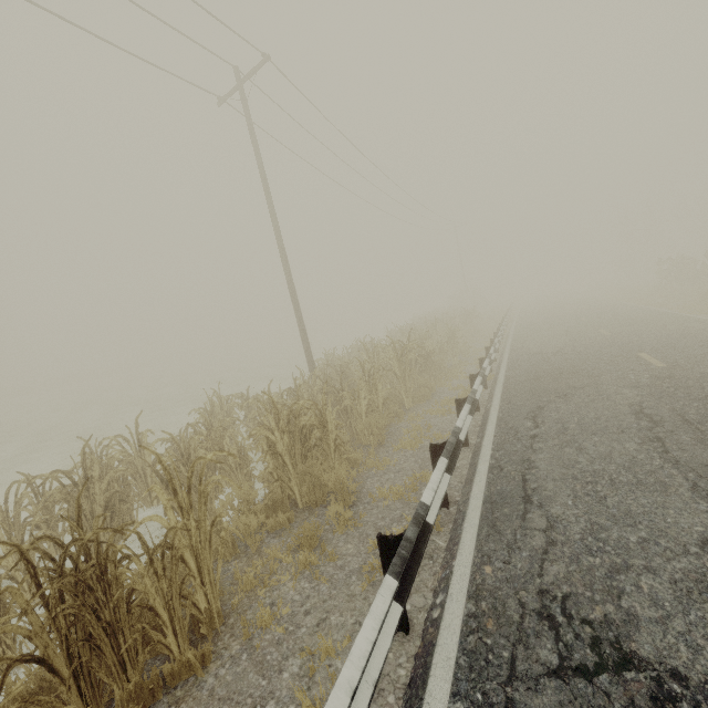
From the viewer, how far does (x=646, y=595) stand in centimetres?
279

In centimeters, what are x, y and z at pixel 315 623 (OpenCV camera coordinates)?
(-36, 256, 337)

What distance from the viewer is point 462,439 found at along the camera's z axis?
16.6 feet

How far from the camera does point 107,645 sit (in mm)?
2795

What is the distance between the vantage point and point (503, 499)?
14.7 feet

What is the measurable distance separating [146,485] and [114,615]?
4.72 m

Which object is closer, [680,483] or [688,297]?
[680,483]

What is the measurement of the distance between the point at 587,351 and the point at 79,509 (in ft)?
43.3

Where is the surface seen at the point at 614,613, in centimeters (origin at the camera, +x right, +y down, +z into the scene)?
(199, 198, 270)

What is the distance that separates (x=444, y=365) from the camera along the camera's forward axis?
1370 cm

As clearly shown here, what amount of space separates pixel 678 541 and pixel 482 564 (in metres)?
1.75

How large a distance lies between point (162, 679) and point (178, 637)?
33 cm

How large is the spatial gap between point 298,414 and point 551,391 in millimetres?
6123

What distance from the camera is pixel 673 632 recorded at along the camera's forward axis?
2477 millimetres

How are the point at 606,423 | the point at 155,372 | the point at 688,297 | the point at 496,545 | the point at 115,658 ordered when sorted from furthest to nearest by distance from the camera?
the point at 155,372
the point at 688,297
the point at 606,423
the point at 496,545
the point at 115,658

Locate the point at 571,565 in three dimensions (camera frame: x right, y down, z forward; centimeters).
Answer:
(198, 193, 323)

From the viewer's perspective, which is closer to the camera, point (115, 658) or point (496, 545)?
point (115, 658)

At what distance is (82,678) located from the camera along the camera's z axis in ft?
8.12

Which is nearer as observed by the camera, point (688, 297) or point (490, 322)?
point (688, 297)

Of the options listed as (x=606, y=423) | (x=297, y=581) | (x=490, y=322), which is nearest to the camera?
(x=297, y=581)

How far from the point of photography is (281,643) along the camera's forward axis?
322 cm

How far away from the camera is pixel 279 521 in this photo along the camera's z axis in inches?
199
